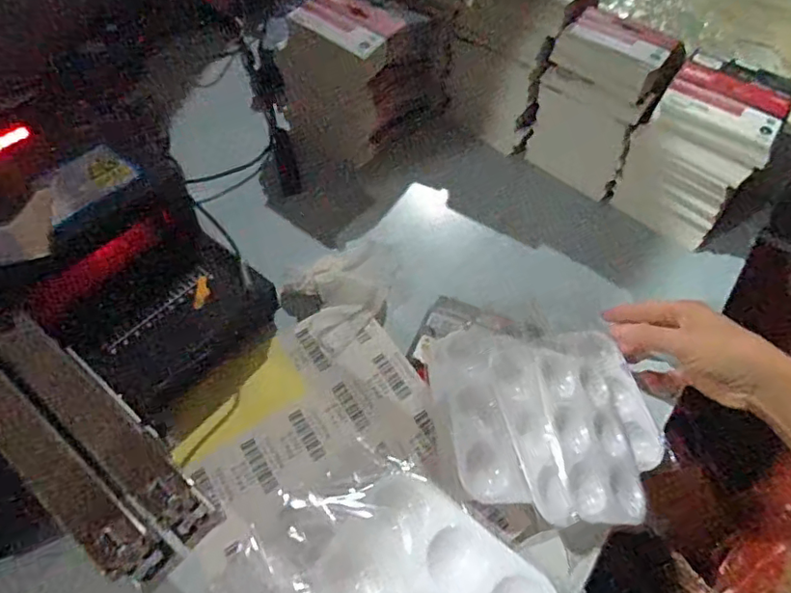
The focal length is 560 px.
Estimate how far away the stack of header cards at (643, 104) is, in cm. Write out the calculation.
Endpoints: (684, 44), (601, 201)
True size ≈ 18.6 cm
Size in the image = √((684 - 601)² + (201 - 44)²) = 178 px
Depth = focal length × true size / size in the image = 560 × 18.6 / 178 = 58.5 cm
